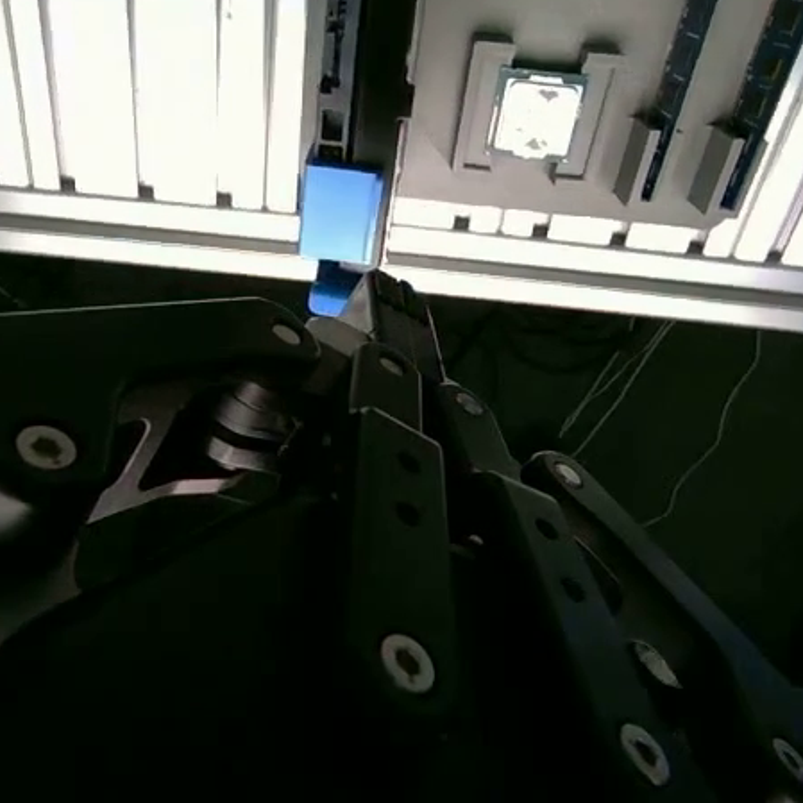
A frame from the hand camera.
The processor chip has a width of 0.036 metres.
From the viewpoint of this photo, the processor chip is 0.306 metres away.
